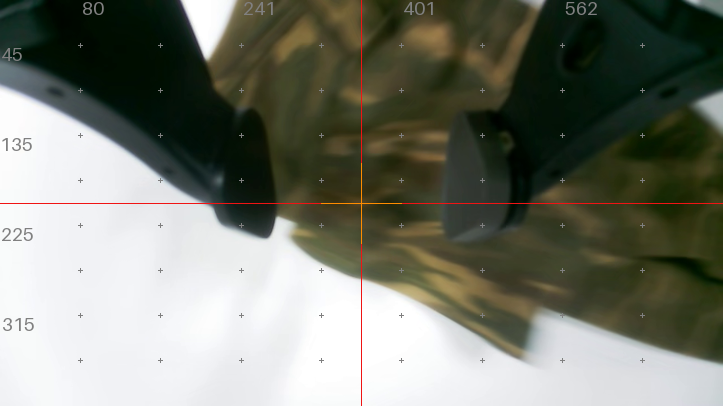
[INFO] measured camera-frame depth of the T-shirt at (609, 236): 185 millimeters
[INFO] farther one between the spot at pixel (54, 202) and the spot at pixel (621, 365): The spot at pixel (621, 365)
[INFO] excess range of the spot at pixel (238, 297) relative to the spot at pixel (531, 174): 115 millimeters
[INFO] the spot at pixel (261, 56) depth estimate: 187 millimeters
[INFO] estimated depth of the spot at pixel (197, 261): 184 millimeters
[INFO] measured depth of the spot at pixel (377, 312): 199 millimeters
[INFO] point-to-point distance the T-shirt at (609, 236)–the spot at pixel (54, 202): 323 millimeters
